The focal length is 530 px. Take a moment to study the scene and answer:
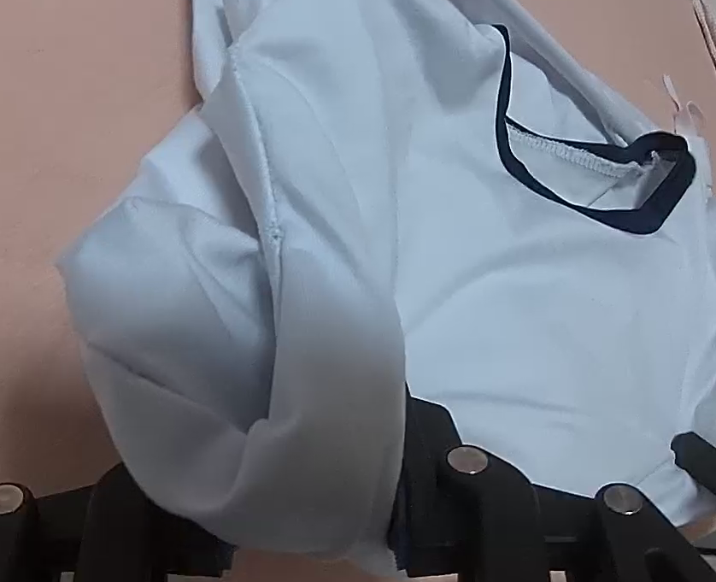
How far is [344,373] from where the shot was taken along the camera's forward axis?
75 millimetres

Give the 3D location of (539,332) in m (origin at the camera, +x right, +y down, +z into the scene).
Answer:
(0.059, 0.014, 0.165)

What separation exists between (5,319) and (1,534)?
0.262 ft

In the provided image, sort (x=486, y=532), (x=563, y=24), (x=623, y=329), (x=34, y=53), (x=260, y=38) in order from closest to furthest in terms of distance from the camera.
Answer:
1. (x=486, y=532)
2. (x=260, y=38)
3. (x=34, y=53)
4. (x=623, y=329)
5. (x=563, y=24)

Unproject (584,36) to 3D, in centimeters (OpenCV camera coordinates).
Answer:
(15.2, -15.8, 29.0)

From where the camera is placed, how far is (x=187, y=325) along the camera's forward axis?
79 mm

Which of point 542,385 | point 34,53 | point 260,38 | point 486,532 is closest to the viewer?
point 486,532

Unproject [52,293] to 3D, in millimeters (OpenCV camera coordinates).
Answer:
(-81, 3, 124)

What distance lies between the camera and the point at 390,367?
0.08 meters

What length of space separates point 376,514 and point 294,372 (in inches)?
1.04

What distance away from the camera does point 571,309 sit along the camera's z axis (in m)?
0.17

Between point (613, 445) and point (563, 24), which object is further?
point (563, 24)

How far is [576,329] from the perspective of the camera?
6.85 inches

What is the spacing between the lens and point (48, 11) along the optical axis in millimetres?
126

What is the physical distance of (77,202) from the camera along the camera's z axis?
130mm

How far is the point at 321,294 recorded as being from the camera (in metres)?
0.08

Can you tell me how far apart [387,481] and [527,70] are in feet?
0.60

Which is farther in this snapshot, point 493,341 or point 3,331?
point 493,341

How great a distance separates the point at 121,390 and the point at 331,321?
3.5 cm

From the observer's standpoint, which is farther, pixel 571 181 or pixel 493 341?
pixel 571 181

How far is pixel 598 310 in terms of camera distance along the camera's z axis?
18.2cm

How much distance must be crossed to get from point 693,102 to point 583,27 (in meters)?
0.19

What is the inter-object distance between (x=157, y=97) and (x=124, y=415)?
0.354 ft
